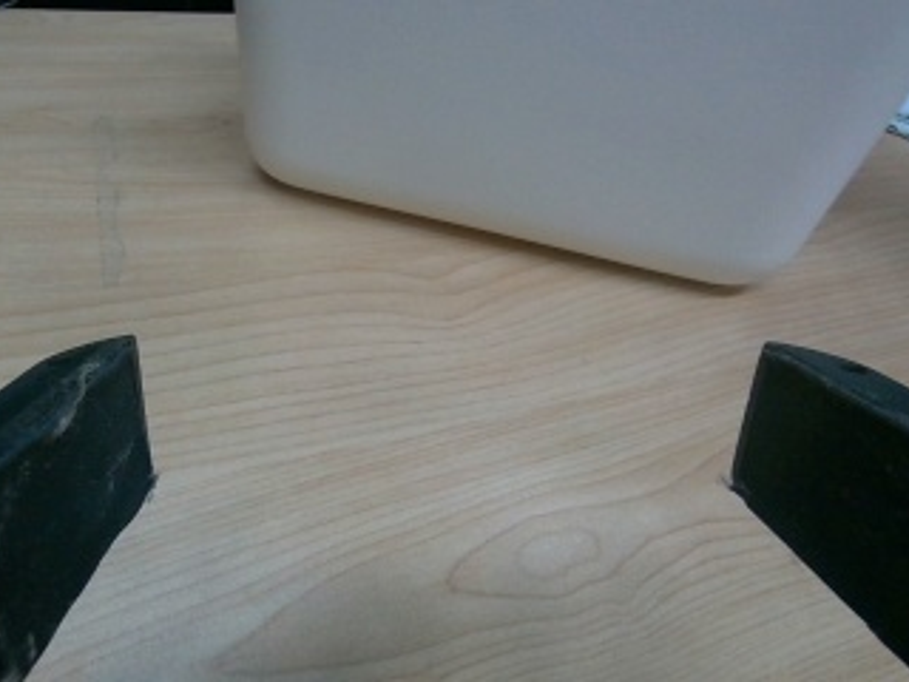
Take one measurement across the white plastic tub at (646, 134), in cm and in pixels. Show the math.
Physical size ≈ 23.1 cm
Edges: (251, 142), (873, 142)
Size in the image = 873 − 251 = 622 px
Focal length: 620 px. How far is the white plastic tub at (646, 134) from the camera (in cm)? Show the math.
Depth = focal length × physical size / size in the image = 620 × 23.1 / 622 = 23.0 cm
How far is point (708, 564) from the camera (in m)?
0.166
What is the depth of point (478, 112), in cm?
22.9
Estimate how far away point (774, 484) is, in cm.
8.5
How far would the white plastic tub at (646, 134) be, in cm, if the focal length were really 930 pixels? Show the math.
Depth = focal length × physical size / size in the image = 930 × 23.1 / 622 = 34.5 cm
